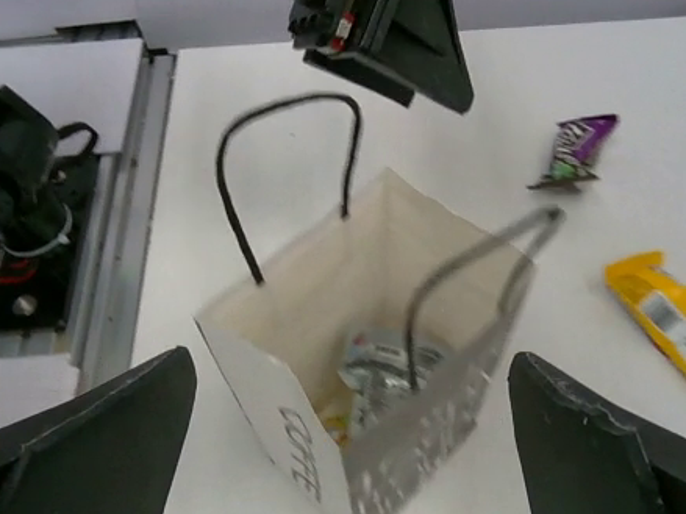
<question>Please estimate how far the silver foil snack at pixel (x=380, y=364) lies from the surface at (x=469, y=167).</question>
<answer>26.3 centimetres</answer>
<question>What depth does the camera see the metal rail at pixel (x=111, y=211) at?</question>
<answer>62.2 centimetres</answer>
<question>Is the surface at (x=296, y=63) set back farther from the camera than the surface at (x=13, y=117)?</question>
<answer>yes</answer>
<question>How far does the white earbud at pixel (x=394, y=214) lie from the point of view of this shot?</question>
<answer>No white earbud in view, so I can't say.</answer>
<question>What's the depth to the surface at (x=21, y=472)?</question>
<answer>7.9 centimetres</answer>
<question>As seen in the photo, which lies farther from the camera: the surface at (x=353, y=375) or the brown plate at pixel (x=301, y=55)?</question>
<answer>I can't spot any brown plate.</answer>
